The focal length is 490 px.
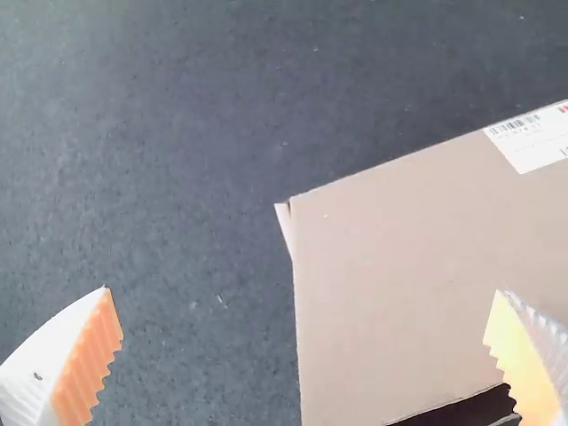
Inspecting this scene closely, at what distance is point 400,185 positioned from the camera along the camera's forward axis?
205 millimetres

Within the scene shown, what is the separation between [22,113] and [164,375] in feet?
1.00

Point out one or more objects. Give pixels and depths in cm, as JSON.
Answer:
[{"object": "lid", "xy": [399, 267], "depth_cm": 19.1}]

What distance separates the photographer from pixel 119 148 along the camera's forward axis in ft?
1.18

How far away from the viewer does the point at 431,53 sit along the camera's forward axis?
0.31 metres

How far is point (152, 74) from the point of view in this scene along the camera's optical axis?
36.7cm

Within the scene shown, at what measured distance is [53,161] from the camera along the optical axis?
0.38 m

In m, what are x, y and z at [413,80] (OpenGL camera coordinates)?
(0.072, 0.095, -0.311)

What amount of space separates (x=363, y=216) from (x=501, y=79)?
171 mm

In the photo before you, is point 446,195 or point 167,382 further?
point 167,382

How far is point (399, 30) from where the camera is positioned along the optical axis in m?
0.32

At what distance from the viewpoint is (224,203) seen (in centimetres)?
32.5

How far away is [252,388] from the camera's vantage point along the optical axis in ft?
0.96

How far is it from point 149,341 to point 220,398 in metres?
0.07

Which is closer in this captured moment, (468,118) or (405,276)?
(405,276)

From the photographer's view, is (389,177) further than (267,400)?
No

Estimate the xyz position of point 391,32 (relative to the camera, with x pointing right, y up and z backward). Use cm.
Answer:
(6.1, 13.5, -32.3)

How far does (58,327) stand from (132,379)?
0.23 meters
